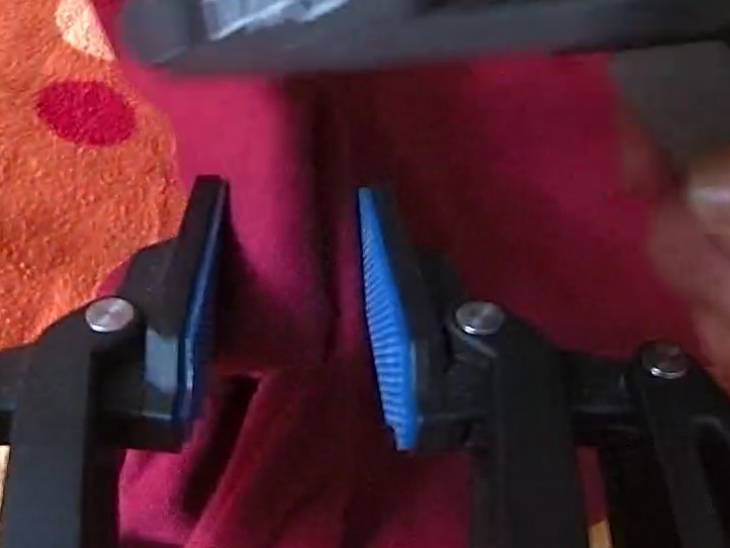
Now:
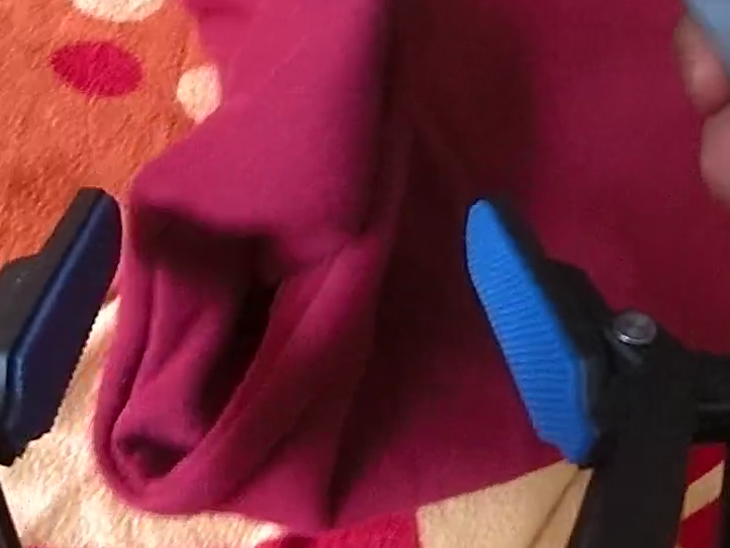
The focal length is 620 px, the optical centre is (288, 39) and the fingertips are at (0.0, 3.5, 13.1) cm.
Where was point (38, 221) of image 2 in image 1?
[20, 285]
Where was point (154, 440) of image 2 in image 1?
[143, 542]
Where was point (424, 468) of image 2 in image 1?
out of view
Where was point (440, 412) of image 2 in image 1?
[435, 499]
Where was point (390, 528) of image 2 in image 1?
out of view
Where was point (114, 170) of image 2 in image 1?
[104, 228]
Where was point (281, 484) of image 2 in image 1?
out of view
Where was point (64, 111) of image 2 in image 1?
[50, 160]
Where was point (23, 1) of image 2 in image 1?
[8, 31]
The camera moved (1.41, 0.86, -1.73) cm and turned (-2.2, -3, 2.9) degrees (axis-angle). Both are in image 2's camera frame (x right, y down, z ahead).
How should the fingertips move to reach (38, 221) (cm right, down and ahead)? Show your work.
Same point in image 1: (20, 285)
Lens distortion: too large to triangulate
Estimated depth ~ 17.1 cm
Right of the camera ~ -7.5 cm
Down from the camera ~ 5.5 cm
Offset = (right, down, depth) - fingertips = (-7.5, 5.5, 17.1) - (0.0, 3.5, 13.1) = (-7.5, 2.0, 4.0) cm
Between the fingers? no
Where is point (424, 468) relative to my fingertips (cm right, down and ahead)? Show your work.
Same point in image 1: out of view, so can't triangulate
Estimated depth ~ 13.6 cm
Right of the camera ~ 3.7 cm
Down from the camera ~ 11.7 cm
Offset = (right, down, depth) - fingertips = (3.7, 11.7, 13.6) - (0.0, 3.5, 13.1) = (3.7, 8.2, 0.5) cm
Between the fingers? no
